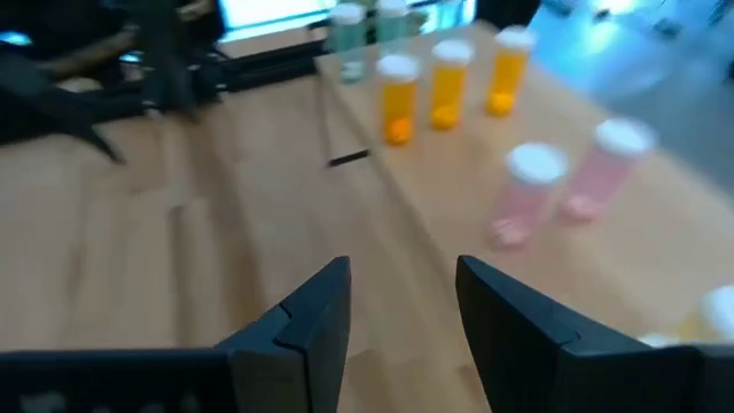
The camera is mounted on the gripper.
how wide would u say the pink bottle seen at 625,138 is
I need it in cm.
~2.4 cm.
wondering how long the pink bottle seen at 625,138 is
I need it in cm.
~6.6 cm.
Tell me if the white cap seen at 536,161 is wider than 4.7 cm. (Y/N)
N.
